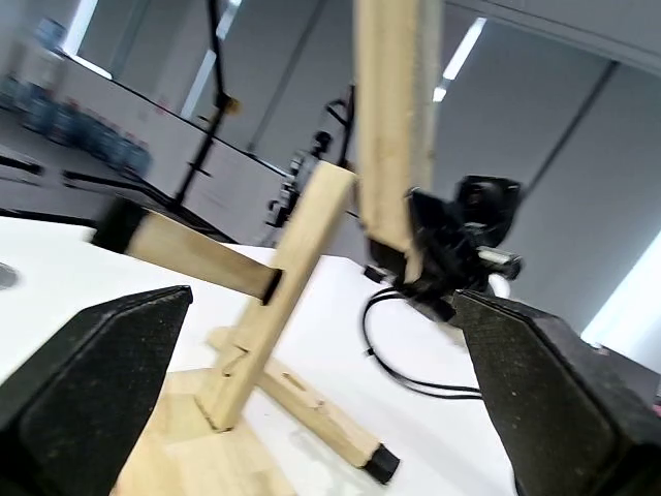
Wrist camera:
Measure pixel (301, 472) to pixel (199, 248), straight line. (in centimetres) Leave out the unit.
21.2
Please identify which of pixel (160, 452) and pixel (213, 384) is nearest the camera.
pixel (160, 452)
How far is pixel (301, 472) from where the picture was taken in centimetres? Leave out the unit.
27.2
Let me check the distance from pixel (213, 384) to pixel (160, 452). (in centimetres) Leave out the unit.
6.1
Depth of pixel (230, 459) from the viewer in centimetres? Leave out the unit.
24.0
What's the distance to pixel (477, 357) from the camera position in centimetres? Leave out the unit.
8.5
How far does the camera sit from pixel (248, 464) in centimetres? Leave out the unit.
24.5
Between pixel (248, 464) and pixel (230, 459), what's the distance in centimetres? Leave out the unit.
1.5
